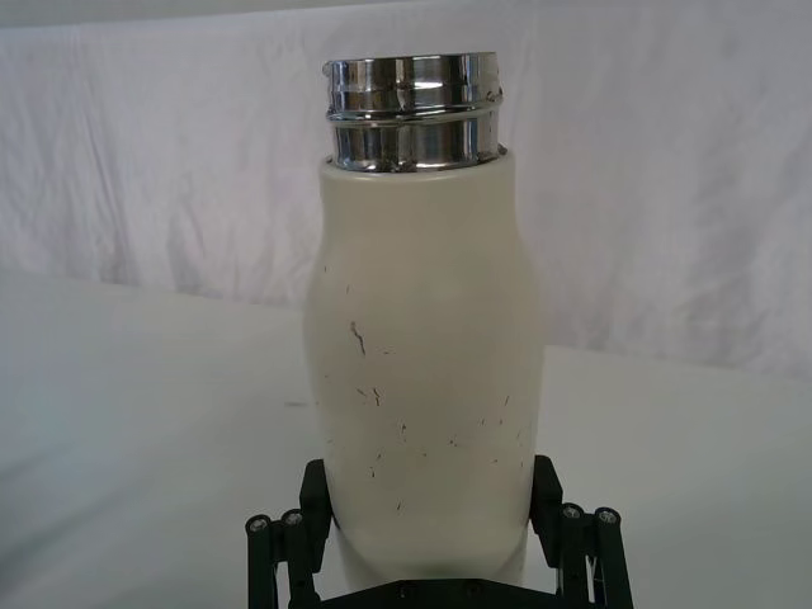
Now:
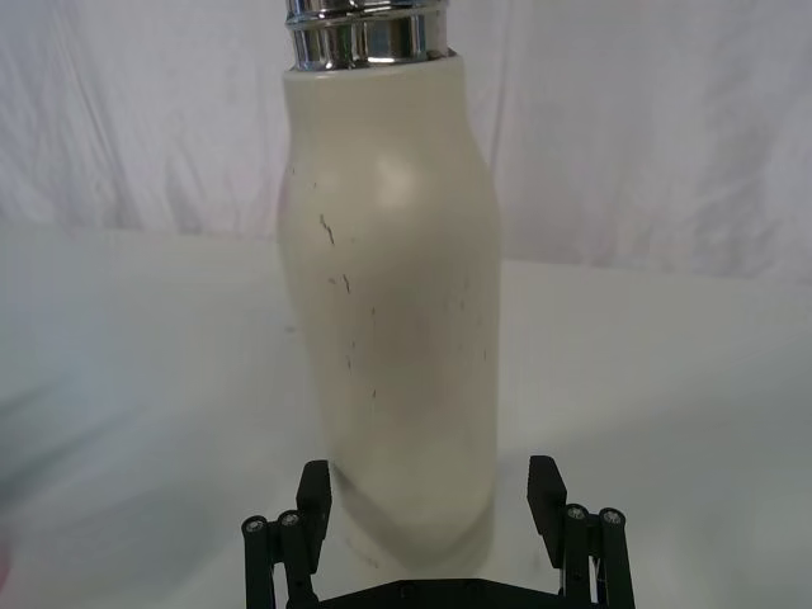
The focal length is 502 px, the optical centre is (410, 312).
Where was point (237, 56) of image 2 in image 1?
[253, 128]
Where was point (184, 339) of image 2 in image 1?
[184, 409]
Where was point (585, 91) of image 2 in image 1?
[585, 185]
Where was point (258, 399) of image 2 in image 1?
[261, 480]
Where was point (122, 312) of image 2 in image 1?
[120, 376]
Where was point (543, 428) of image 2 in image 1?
hidden
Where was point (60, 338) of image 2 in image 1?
[54, 402]
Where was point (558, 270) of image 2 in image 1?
[557, 353]
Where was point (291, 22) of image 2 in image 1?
moved
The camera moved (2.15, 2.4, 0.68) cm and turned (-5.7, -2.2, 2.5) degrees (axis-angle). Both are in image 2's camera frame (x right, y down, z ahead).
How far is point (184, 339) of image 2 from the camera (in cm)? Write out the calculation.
Same point in image 1: (184, 409)
Lens distortion: small
Without the rotation = (184, 409) rotated by (5.7, 2.2, -2.5) degrees = (213, 366)
Shift in x = 213 − 184 = 29 px
Pixels from centre = 213 − 410 = -197 px
Depth = (focal length × move right − pixels from centre × move ahead) ÷ shift = (502 × 2.15 − (-197) × 0.68) ÷ 29 = (1079.3 − (-133.96)) ÷ 29 = 1213.26 ÷ 29 = 41.8 cm
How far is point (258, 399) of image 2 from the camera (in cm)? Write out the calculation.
Same point in image 1: (261, 480)
Lens distortion: small
Without the rotation = (261, 480) rotated by (5.7, 2.2, -2.5) degrees = (292, 430)
Shift in x = 292 − 258 = 34 px
Pixels from centre = 292 − 410 = -118 px
Depth = (focal length × move right − pixels from centre × move ahead) ÷ shift = (502 × 2.15 − (-118) × 0.68) ÷ 34 = (1079.3 − (-80.24)) ÷ 34 = 1159.54 ÷ 34 = 34.1 cm
